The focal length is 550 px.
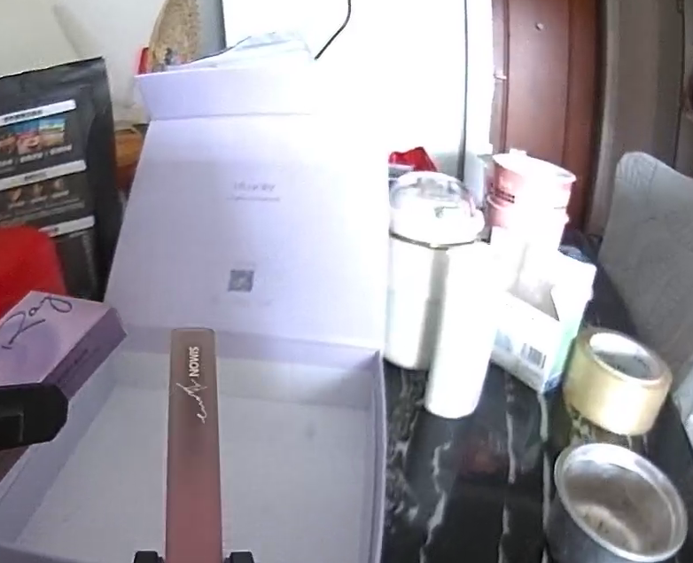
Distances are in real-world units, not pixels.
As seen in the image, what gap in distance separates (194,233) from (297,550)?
10.48 inches

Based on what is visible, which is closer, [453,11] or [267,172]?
[267,172]

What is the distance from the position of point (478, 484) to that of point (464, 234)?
0.632ft

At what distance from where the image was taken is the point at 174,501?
0.368 ft

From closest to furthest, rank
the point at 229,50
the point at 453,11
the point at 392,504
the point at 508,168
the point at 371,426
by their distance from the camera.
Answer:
the point at 392,504, the point at 371,426, the point at 508,168, the point at 229,50, the point at 453,11

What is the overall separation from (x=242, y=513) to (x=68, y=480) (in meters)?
0.126

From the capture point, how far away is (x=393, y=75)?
3.255ft

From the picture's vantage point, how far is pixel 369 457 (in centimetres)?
36.1

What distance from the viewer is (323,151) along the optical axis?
478 mm

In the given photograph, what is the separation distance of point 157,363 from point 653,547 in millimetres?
392

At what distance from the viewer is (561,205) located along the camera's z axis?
1.695 ft

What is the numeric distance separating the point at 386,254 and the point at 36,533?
0.325m

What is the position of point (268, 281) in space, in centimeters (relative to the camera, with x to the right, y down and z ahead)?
(-6.0, 0.0, 42.1)

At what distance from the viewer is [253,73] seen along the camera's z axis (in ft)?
1.521

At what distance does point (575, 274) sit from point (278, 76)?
1.005 ft

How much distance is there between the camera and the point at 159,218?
0.448 metres

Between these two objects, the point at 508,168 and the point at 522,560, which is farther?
the point at 508,168

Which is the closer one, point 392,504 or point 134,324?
point 392,504

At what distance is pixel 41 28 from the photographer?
0.580m

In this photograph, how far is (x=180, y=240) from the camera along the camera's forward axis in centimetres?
43.7

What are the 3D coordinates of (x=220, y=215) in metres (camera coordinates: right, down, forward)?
(-0.102, -0.057, 0.448)

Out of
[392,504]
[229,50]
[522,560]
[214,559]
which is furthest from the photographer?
[229,50]

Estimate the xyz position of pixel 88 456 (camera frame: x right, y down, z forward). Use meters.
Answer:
(-0.183, 0.122, 0.343)
